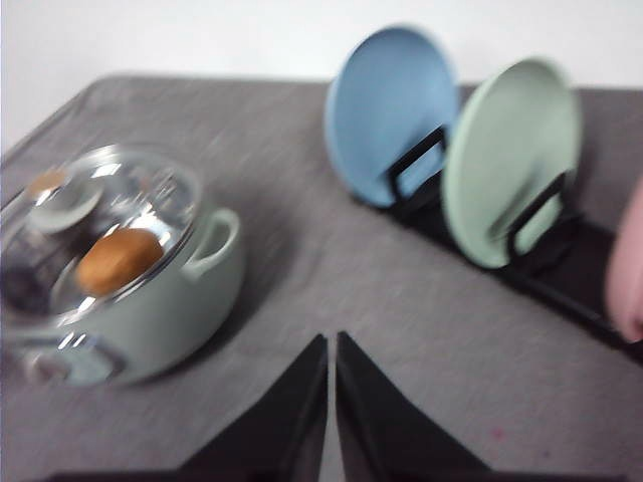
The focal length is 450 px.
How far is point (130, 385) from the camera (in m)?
0.478
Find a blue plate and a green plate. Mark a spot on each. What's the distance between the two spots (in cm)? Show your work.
Blue plate: pixel (394, 90), depth ~ 52.5 cm
Green plate: pixel (516, 136), depth ~ 45.0 cm
Gap across the image ~ 13.0 cm
Depth gap = 52.5 - 45.0 = 7.5 cm
Total distance = sqrt(gap across the image**2 + depth gap**2) = sqrt(13.0**2 + 7.5**2) = 15.0 cm
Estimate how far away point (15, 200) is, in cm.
50.1
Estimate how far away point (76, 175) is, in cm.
42.3
